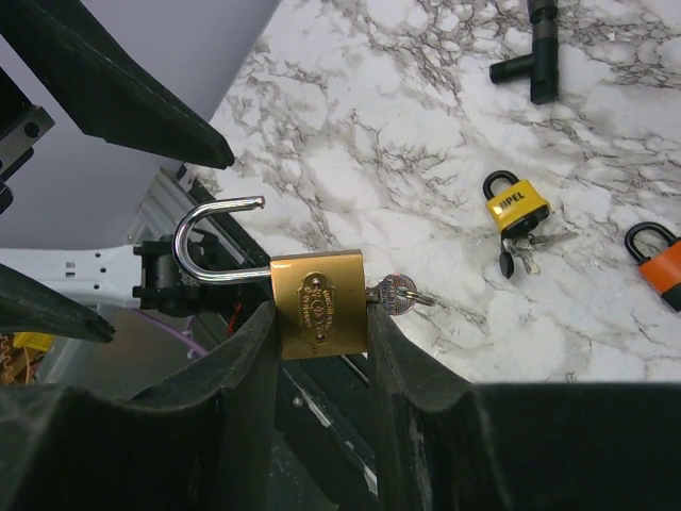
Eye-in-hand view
Does the yellow padlock near (518, 208) fit in 9.4 centimeters of space side to side?
Yes

I'd like the distance from the camera to the yellow padlock near (518, 208). [centimeters]
37.7 centimeters

What's nearer the camera in this picture, the orange padlock near (661, 270) or the brass padlock near (320, 295)?
The brass padlock

From where this photo was taken, how far away is the key near (396, 292) in centimeters?
14.5 centimeters

